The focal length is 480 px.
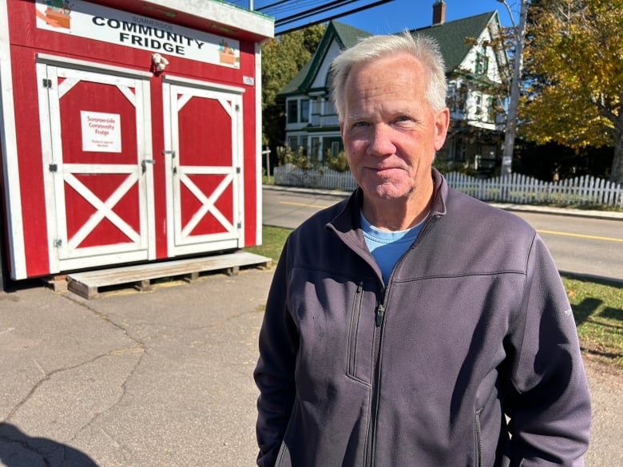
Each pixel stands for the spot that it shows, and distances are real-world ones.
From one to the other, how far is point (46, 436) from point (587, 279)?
704 cm

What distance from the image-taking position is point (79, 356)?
4.20 m

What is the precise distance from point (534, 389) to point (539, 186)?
1882cm

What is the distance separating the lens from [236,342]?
4.65 m

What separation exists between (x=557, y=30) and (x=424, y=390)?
19.6 m

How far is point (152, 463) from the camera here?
283 cm

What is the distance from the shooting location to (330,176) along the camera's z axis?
26.6 meters

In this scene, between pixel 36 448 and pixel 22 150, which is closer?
pixel 36 448

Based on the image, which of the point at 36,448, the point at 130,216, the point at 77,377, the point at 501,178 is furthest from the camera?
the point at 501,178

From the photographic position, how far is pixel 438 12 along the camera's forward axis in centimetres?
3384

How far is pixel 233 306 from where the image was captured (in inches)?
226

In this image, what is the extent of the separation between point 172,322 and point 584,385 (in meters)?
4.32

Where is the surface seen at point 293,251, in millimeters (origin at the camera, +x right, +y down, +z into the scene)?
(-65, 66, 1737)

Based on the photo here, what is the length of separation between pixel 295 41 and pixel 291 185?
72.1 feet

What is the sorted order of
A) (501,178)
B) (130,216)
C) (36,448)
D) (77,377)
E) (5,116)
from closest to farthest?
(36,448) → (77,377) → (5,116) → (130,216) → (501,178)

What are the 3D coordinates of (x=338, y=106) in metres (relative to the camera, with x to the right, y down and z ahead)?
(0.09, -0.45, 1.71)

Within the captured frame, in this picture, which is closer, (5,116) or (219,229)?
(5,116)

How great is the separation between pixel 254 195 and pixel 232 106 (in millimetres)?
1471

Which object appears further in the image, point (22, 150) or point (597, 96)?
point (597, 96)

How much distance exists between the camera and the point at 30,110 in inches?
215

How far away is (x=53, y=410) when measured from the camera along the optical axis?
3.35m

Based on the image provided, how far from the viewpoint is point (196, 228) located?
721 cm

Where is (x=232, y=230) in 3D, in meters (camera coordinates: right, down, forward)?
(-1.27, -0.05, 7.73)
